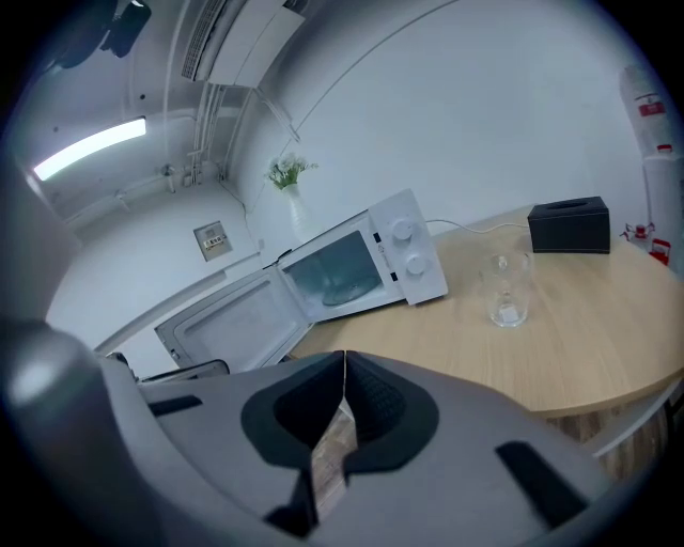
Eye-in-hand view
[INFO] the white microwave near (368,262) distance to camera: 68 centimetres
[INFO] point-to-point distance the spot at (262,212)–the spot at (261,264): 93 centimetres
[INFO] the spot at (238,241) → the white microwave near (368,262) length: 260 centimetres
